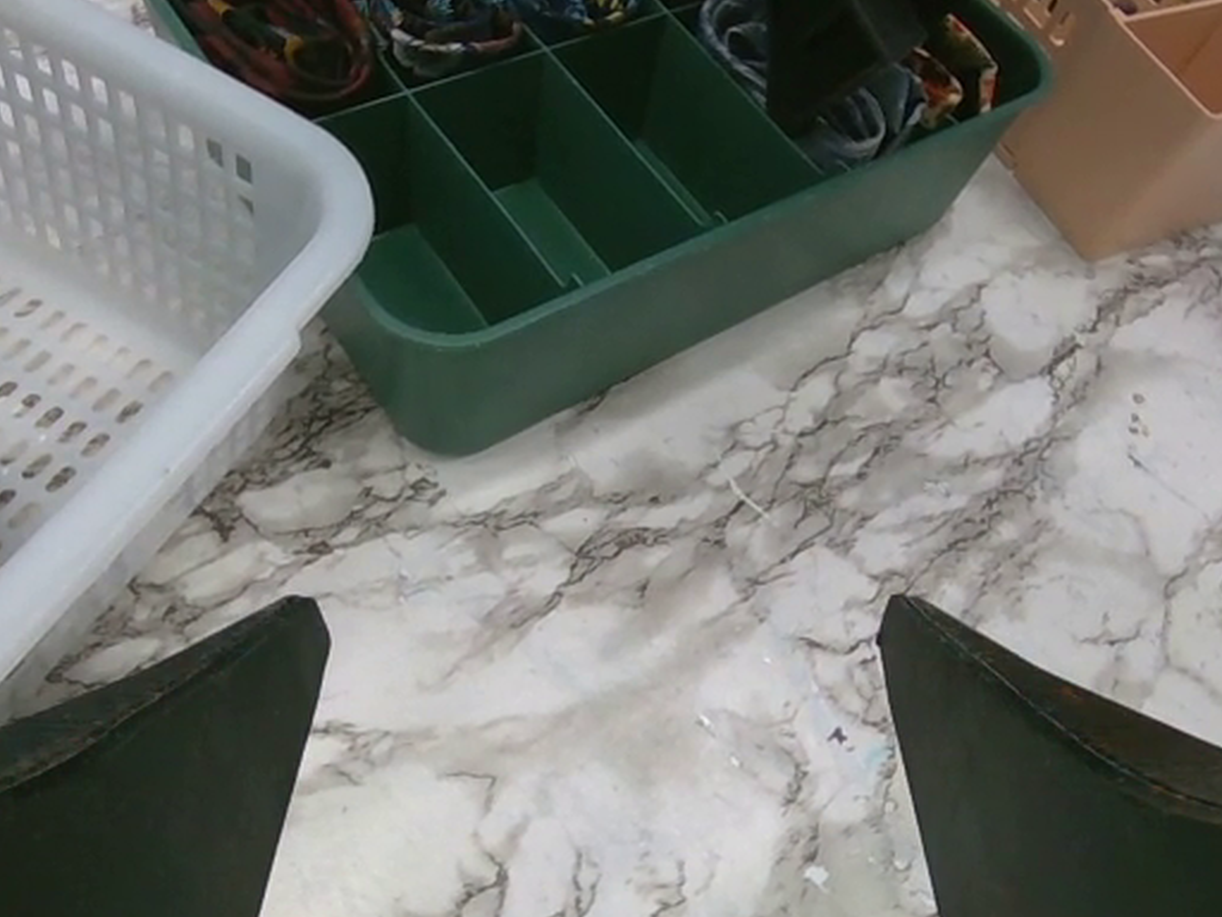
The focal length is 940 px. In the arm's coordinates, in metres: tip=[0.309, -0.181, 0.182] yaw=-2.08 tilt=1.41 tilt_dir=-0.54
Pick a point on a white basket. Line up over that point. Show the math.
White basket: pixel (120, 237)
Spot straight below the gripper: (526, 831)
Offset right in the image ≈ -0.154 m
Offset up in the image ≈ 0.179 m
Image right, in the arm's axes = (cos(yaw), sin(yaw)) = (cos(-2.08), sin(-2.08)) = (-0.487, -0.873)
Image up, in the arm's axes = (-sin(yaw), cos(yaw)) = (0.873, -0.487)
Move = offset right × image right + offset up × image up = -0.154 × (-0.487, -0.873) + 0.179 × (0.873, -0.487) = (0.231, 0.047) m
New position = tip + move = (0.309, -0.181) + (0.231, 0.047) = (0.540, -0.134) m
Distance to move = √(0.231² + 0.047²) = 0.236 m
Lined up before moving (within 0.02 m)? 0.236 ≥ 0.02, so no
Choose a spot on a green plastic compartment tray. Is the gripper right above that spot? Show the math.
Green plastic compartment tray: pixel (593, 204)
Spot straight below the gripper: (526, 831)
Offset right in the image ≈ 0.009 m
Offset up in the image ≈ 0.241 m
Image right, in the arm's axes = (cos(yaw), sin(yaw)) = (cos(-2.08), sin(-2.08)) = (-0.487, -0.873)
Image up, in the arm's axes = (-sin(yaw), cos(yaw)) = (0.873, -0.487)
Move = offset right × image right + offset up × image up = 0.009 × (-0.487, -0.873) + 0.241 × (0.873, -0.487) = (0.206, -0.125) m
New position = tip + move = (0.309, -0.181) + (0.206, -0.125) = (0.515, -0.306) m
Distance to move = √(0.206² + (-0.125)²) = 0.241 m
Lined up (within 0.02 m)? 0.241 ≥ 0.02, so no
